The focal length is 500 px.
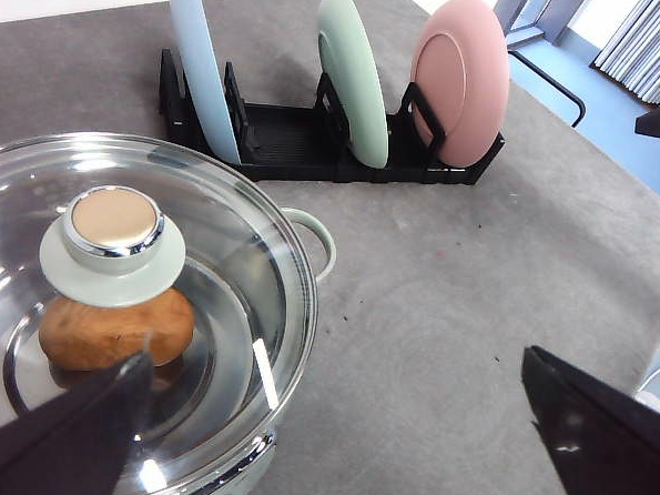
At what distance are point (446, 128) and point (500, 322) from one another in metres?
0.235

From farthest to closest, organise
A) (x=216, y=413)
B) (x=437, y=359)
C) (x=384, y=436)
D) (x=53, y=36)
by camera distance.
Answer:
(x=53, y=36) > (x=437, y=359) > (x=384, y=436) > (x=216, y=413)

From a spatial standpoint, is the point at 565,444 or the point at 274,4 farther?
the point at 274,4

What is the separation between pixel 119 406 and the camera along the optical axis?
0.104 metres

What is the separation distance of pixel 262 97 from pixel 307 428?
0.440m

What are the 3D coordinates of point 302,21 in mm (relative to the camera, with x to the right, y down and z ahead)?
(-46, -373, 832)

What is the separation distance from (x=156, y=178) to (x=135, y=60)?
0.347 metres

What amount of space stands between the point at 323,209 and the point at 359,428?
250 mm

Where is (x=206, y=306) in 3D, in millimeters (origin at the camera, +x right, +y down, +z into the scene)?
(-101, 49, 417)

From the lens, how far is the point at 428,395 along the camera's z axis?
0.469m

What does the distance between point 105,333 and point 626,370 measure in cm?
53.9

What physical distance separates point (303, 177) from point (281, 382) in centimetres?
34.1

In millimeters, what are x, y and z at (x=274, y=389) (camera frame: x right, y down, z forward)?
(-32, 81, 292)

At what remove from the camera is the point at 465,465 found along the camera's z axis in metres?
0.437

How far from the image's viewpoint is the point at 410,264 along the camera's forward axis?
0.566 meters

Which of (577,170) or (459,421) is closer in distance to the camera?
(459,421)

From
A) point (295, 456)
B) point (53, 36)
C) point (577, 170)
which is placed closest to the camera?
point (295, 456)

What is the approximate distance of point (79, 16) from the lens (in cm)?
66.3

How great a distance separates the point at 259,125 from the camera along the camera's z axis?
620 mm

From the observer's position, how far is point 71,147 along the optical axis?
34.6 centimetres

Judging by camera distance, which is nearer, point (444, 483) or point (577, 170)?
point (444, 483)

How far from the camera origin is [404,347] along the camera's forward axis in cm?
49.4

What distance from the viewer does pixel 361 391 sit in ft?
1.483
